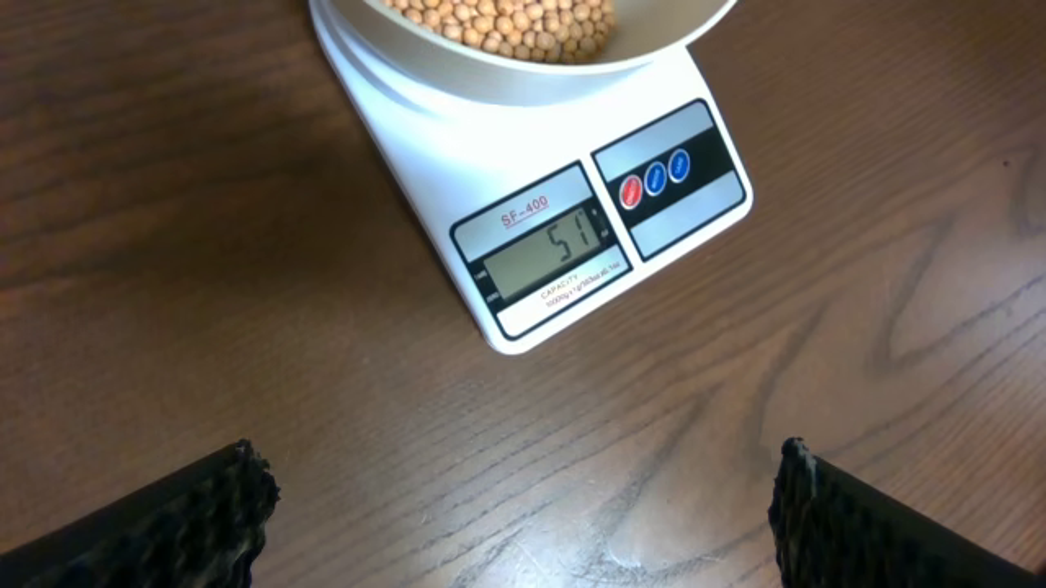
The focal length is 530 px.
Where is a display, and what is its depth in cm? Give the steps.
Position in the image: (564, 239)
Edges: (492, 280), (591, 226)
Size in pixels = sqrt((591 - 492)^2 + (280 - 226)^2) = 113 px
Real size: about 5.1 cm
Depth = focal length * real size / size in pixels = 530 * 5.1 / 113 = 23.9 cm
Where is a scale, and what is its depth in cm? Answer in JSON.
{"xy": [567, 193], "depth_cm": 23.2}
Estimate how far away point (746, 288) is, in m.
0.27
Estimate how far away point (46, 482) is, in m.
0.19
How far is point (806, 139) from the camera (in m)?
0.29
